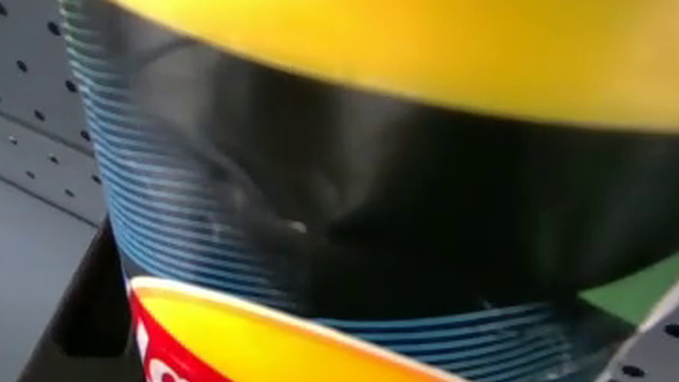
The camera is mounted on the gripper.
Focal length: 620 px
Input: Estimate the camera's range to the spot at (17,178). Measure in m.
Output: The spot at (17,178) appears at a camera distance of 0.312m.
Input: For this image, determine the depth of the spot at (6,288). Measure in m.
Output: The distance from the camera to the spot at (6,288) is 0.279m.
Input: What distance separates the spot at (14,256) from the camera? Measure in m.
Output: From the viewpoint of this photo, the spot at (14,256) is 0.291m away.
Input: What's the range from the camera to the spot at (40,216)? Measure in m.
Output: From where the picture was taken, the spot at (40,216) is about 0.309m away.
